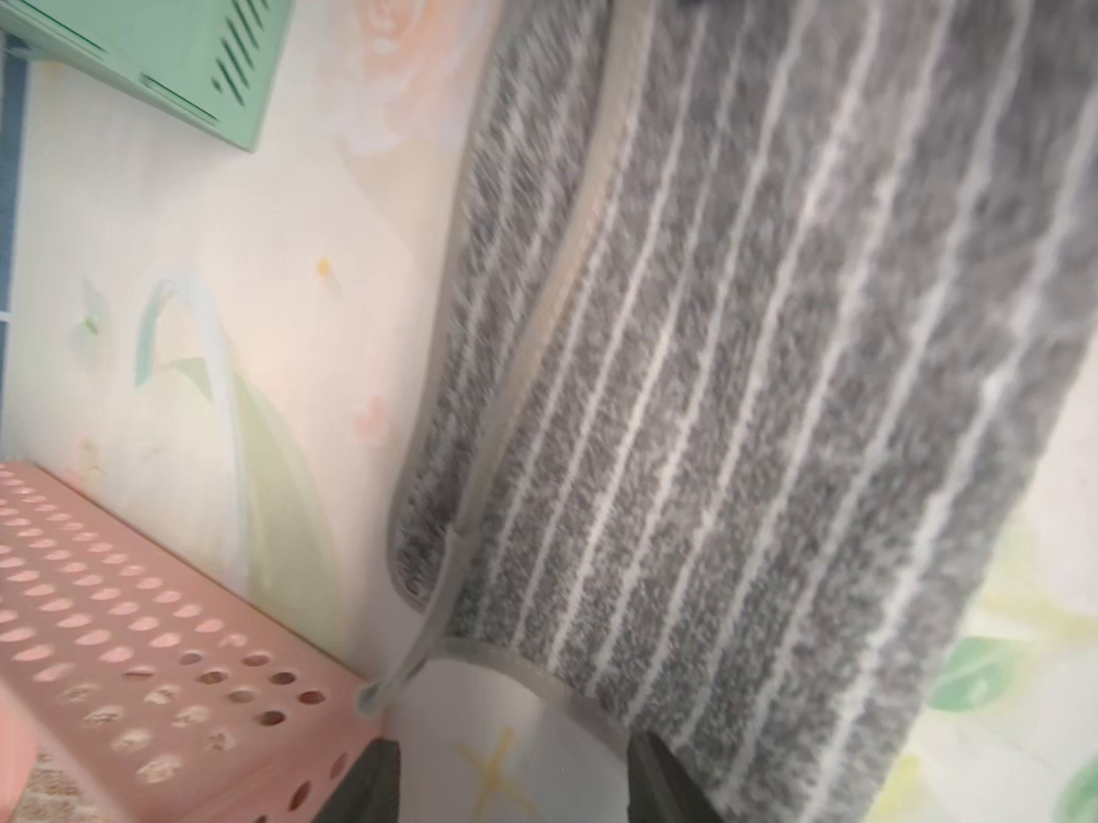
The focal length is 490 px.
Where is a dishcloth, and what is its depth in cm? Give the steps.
Position in the image: (774, 378)
Opposite edges: (453, 213), (1039, 456)
Size in the image = sqrt((1039 - 453)^2 + (456 - 213)^2) = 634 px
Real size: about 15.1 cm
Distance from the camera = focal length * real size / size in the image = 490 * 15.1 / 634 = 11.7 cm
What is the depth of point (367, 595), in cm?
17.7
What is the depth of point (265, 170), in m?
0.197
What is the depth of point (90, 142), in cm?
27.0
